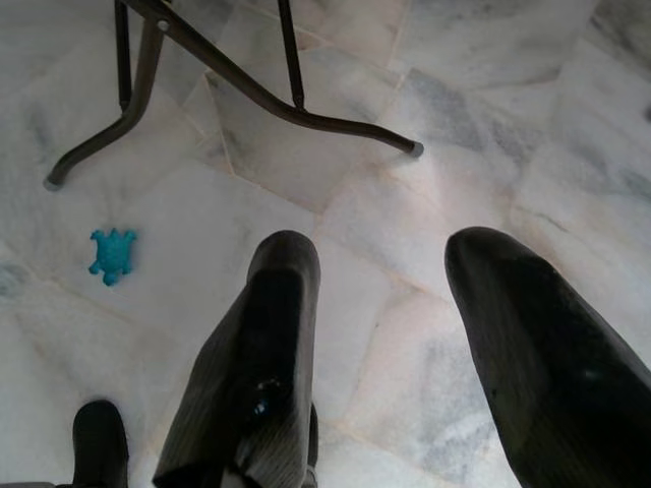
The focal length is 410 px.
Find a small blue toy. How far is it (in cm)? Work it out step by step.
Location: (113, 254)
Opposite edges: (111, 285), (113, 229)
Size in pixels = √((113 − 111)² + (285 − 229)²) = 56 px
True size ≈ 9.0 cm
Distance = focal length × true size ÷ size in pixels = 410 × 9.0 ÷ 56 = 65.9 cm
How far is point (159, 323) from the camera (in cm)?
64.7
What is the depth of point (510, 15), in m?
0.835
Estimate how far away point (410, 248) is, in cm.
69.0
